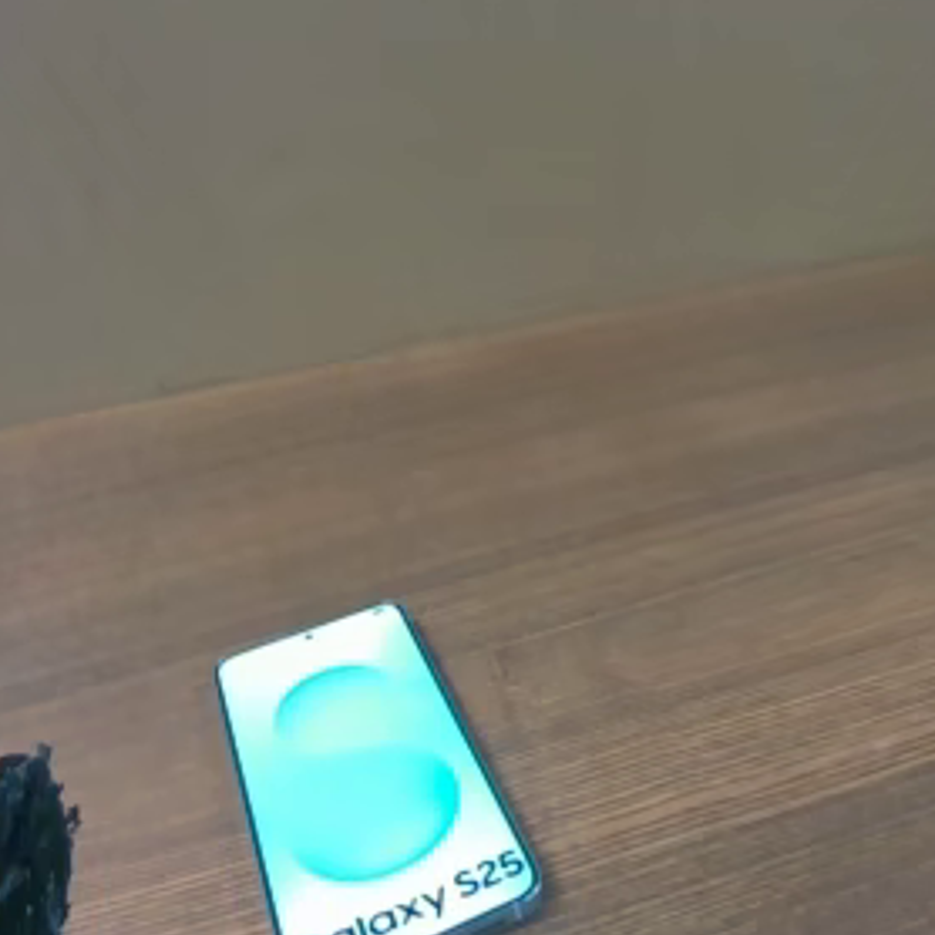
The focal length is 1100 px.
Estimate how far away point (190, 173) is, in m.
0.558
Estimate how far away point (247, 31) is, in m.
0.537
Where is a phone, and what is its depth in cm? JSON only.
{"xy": [398, 866], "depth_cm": 29.9}
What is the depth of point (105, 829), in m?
0.330
